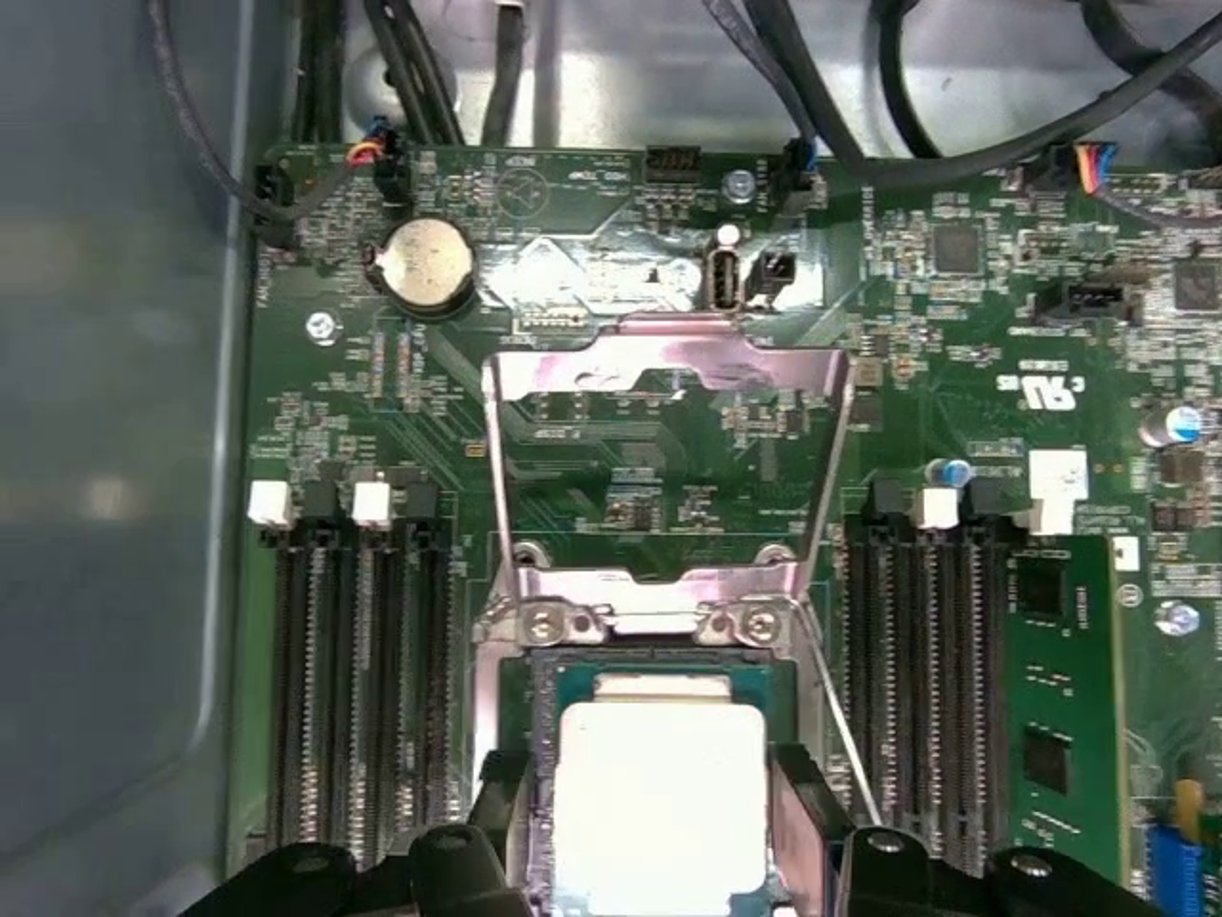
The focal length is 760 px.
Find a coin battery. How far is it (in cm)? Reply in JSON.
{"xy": [426, 264], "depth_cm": 16.7}
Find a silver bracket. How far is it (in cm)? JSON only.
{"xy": [648, 608], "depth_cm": 16.4}
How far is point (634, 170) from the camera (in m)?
0.177
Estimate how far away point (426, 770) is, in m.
0.162
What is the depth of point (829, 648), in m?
0.167
